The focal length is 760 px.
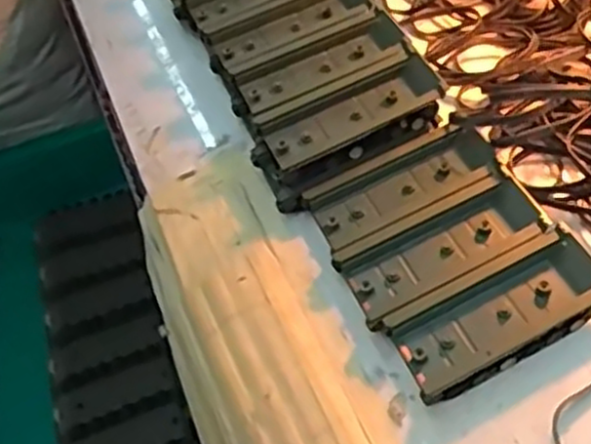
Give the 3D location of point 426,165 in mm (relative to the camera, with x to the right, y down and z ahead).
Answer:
(70, -30, 396)

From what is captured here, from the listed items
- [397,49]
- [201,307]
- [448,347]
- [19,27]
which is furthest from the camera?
[19,27]

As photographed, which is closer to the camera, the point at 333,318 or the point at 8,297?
the point at 333,318

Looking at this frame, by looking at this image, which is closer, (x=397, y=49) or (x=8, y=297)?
(x=397, y=49)

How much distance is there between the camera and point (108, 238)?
707 mm

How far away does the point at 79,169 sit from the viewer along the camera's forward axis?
72.4 cm

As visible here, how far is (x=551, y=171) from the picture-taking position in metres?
0.39

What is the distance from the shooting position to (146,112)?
0.48 m

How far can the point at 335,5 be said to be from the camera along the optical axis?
460mm

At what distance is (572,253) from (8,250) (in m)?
0.54

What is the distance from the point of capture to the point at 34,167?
72.0 cm

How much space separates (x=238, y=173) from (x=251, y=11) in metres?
0.11

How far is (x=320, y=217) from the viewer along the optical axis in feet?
1.29

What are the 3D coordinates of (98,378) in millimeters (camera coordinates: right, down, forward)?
(-152, 123, 632)

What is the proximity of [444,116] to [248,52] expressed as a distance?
12.4cm

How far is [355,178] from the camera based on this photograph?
1.302 ft

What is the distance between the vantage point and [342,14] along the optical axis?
17.76 inches

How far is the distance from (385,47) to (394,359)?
181 mm

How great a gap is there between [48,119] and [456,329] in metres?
0.49

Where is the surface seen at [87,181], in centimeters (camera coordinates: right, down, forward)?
(-18.9, -3.9, 73.2)

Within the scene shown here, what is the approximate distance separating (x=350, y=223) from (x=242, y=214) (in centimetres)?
6.1

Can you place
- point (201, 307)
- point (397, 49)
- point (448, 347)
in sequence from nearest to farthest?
1. point (448, 347)
2. point (201, 307)
3. point (397, 49)
